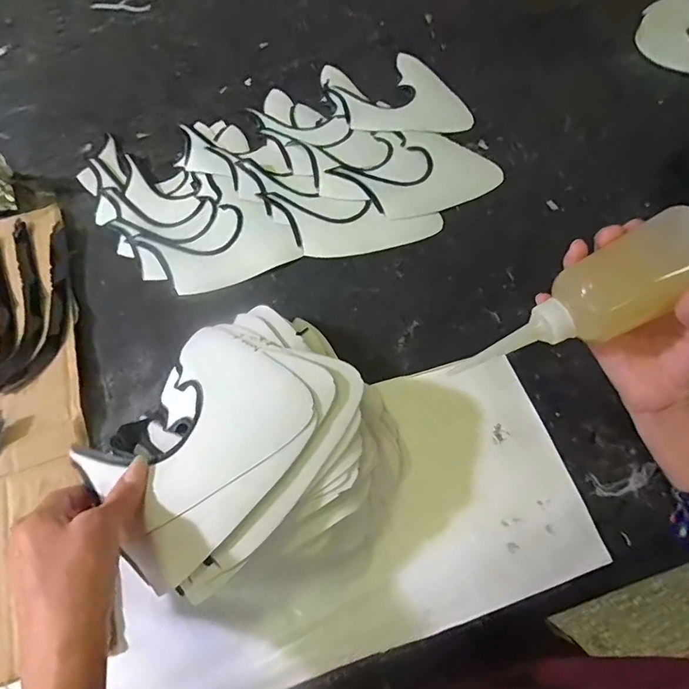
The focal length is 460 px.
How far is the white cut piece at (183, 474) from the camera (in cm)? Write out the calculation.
Edge pixels: (124, 558), (305, 385)
Actual span ≈ 19.2 cm
Span in the image = √((305 - 124)² + (558 - 385)²) = 250 px
Depth = focal length × actual span / span in the image = 460 × 19.2 / 250 = 35.3 cm
